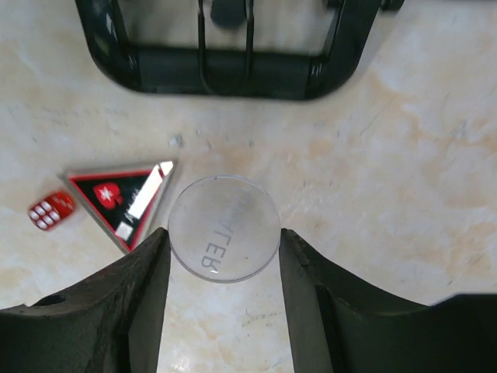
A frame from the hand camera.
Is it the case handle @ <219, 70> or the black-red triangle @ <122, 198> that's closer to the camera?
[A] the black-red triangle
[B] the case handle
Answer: [B] the case handle
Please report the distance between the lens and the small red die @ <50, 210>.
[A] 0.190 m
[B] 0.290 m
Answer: [A] 0.190 m
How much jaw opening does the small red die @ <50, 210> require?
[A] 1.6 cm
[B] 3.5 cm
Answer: [A] 1.6 cm
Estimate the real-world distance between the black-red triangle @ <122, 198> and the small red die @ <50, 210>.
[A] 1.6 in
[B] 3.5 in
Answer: [A] 1.6 in
